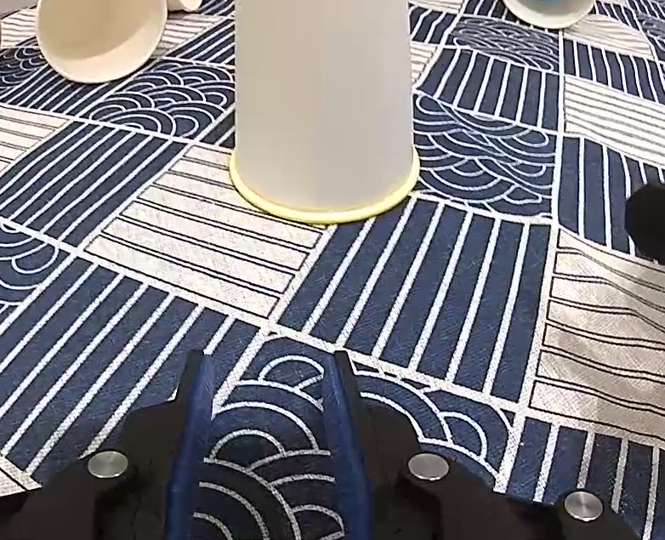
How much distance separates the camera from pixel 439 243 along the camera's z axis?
0.17 m

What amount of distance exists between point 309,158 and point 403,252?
0.04 m

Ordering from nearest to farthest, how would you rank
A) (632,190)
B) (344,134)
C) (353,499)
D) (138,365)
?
1. (353,499)
2. (138,365)
3. (344,134)
4. (632,190)

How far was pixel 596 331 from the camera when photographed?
0.485ft

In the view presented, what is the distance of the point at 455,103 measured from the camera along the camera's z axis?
242mm

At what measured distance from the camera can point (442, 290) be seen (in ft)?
0.52

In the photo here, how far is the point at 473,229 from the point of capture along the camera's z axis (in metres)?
0.18

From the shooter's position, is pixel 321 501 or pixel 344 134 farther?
pixel 344 134

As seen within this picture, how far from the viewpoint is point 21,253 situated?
0.17 metres

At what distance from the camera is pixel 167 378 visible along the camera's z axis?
135mm

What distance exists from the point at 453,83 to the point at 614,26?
205 millimetres

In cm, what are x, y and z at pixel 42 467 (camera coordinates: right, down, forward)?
(-7.2, 5.2, 11.3)

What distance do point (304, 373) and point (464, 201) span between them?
0.09 meters

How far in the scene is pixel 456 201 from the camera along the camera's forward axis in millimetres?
189

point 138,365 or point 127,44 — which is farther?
point 127,44

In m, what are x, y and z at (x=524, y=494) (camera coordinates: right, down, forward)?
(0.048, 0.055, 0.114)

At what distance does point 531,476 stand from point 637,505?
32 millimetres

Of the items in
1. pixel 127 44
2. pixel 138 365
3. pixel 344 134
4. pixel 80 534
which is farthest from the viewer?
pixel 127 44

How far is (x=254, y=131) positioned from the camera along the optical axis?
16.9 centimetres

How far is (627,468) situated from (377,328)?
0.08m

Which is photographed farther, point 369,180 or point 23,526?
point 369,180

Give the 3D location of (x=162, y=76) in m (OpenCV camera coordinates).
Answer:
(-0.091, -0.105, 0.260)

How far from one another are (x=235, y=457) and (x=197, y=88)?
0.20 meters
